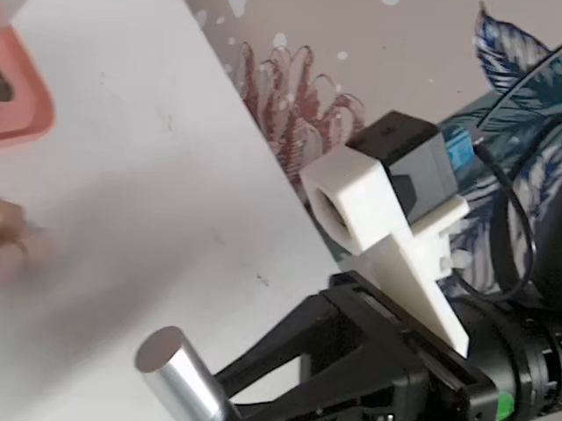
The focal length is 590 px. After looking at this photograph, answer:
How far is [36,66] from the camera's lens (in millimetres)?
421

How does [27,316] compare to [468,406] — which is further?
[27,316]

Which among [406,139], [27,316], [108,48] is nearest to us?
[406,139]

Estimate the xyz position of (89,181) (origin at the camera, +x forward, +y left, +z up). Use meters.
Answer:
(0.434, 0.149, 0.020)

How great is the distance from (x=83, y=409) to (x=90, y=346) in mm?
40

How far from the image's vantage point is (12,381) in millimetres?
301

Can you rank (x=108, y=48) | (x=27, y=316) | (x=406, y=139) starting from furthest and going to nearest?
(x=108, y=48)
(x=27, y=316)
(x=406, y=139)

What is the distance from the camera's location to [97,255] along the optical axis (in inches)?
15.91

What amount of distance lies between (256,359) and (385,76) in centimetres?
56.6

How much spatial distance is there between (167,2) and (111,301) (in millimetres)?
429

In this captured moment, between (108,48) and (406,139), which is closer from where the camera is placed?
(406,139)

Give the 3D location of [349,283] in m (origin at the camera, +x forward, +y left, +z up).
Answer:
(0.302, -0.030, -0.034)

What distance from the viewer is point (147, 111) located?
0.554 meters

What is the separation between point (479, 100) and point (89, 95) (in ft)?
1.520

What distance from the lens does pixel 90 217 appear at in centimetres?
41.6

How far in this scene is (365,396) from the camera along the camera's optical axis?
0.767ft

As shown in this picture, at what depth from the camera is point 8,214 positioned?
1.085ft

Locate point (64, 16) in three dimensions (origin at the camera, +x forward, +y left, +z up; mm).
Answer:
(511, 197, 163)

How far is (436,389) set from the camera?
243 mm

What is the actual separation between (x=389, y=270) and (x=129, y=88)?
1.226ft

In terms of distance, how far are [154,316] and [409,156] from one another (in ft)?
0.865

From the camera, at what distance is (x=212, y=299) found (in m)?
0.500
